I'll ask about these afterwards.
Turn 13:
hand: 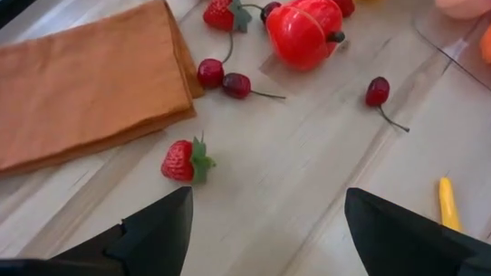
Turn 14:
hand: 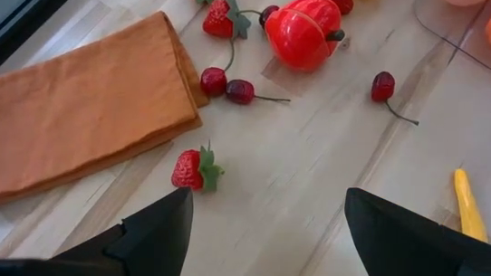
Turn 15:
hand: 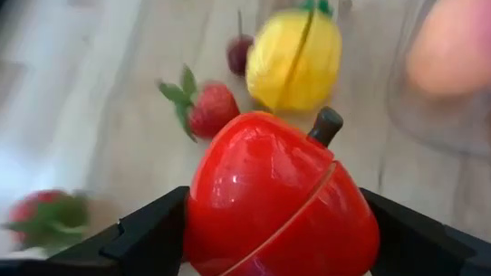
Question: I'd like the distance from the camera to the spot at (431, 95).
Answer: approximately 16.7 cm

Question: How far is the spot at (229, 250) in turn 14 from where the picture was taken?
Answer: approximately 22.1 cm

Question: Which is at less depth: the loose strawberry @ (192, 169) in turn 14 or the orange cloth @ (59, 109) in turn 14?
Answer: the loose strawberry

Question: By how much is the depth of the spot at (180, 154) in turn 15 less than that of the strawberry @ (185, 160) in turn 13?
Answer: 3.4 cm

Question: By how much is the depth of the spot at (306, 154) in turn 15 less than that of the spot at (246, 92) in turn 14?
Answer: 17.3 cm

